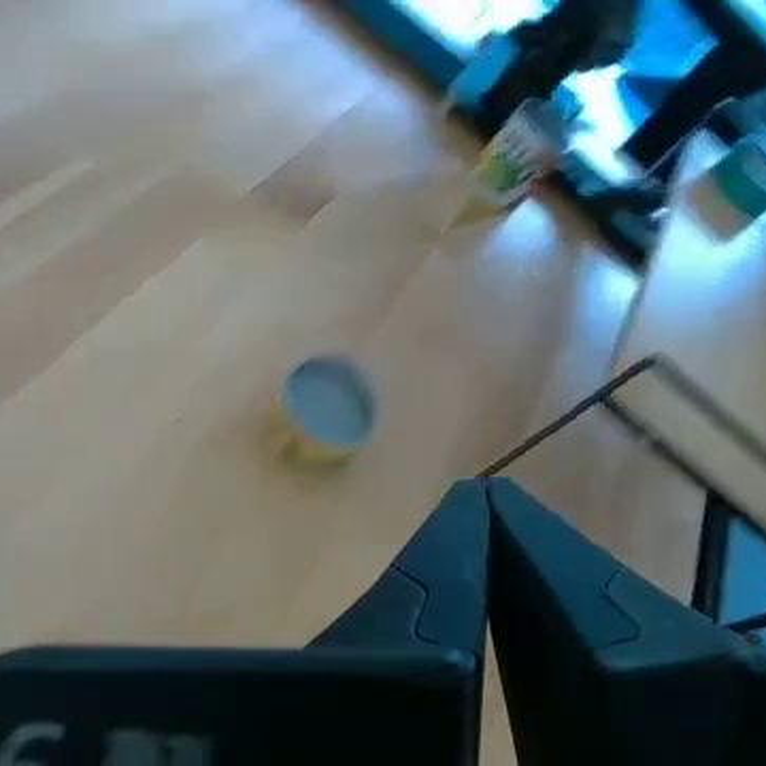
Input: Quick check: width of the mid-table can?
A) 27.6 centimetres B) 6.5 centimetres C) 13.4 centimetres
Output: B) 6.5 centimetres
